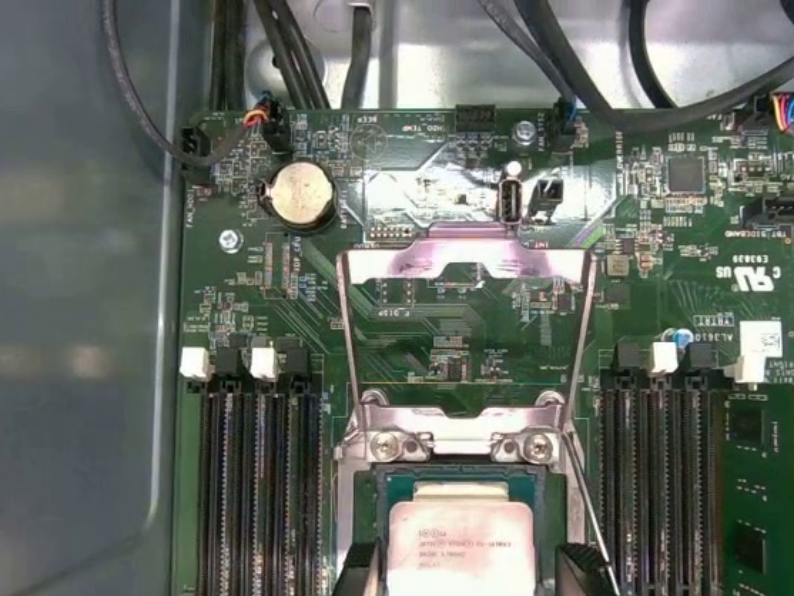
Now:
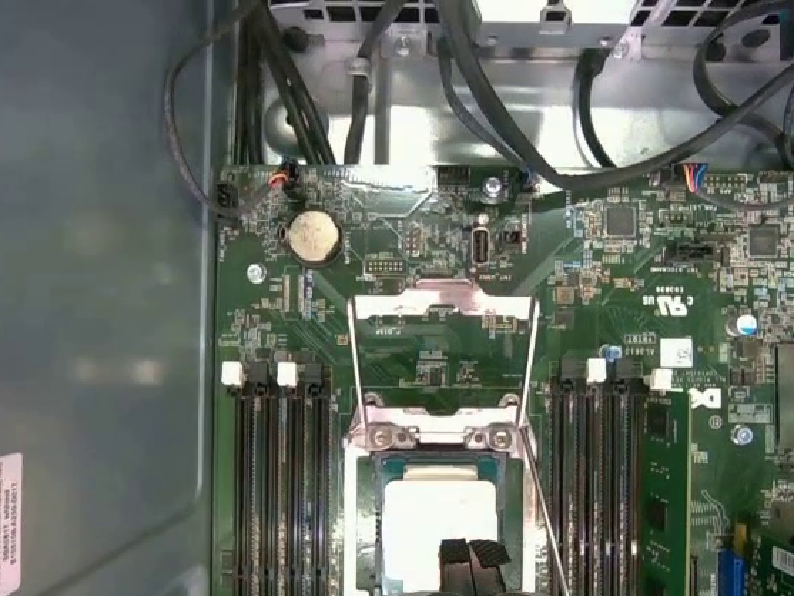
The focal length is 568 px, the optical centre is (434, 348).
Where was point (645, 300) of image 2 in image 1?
[719, 272]
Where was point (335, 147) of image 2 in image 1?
[331, 95]
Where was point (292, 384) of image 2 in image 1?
[271, 376]
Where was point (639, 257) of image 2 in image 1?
[710, 219]
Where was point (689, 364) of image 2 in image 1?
[777, 353]
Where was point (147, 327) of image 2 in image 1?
[72, 294]
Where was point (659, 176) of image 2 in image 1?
[733, 118]
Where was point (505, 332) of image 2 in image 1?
[542, 314]
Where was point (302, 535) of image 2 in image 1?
[284, 571]
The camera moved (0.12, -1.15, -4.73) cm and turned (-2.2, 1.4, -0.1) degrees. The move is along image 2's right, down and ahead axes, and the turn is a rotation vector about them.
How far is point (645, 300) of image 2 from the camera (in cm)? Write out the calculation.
Match in image 1: (719, 272)
Lens distortion: small
With the camera's turn undone = (719, 272) rotated by (2.2, -1.4, 0.1) degrees = (704, 251)
Parallax in x = 704 - 645 = 59 px
Pixels from centre = 704 - 434 = 270 px
Depth = (focal length * move right - pixels from centre * move ahead) / parallax = (568 * 0.12 - 270 * (-4.73)) / 59 = (68.16 - (-1277.1)) / 59 = 1345.26 / 59 = 22.8 cm
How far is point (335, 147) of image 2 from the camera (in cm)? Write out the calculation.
Match in image 1: (331, 95)
Lens distortion: small
With the camera's turn undone = (331, 95) rotated by (2.2, -1.4, 0.1) degrees = (315, 67)
Parallax in y = 67 - 147 = -80 px
Pixels from centre = 67 - 348 = -281 px
Depth = (focal length * move down - pixels from centre * move ahead) / parallax = (568 * (-1.15) - (-281) * (-4.73)) / (-80) = (-653.2 - 1329.13) / (-80) = -1982.33 / (-80) = 24.8 cm
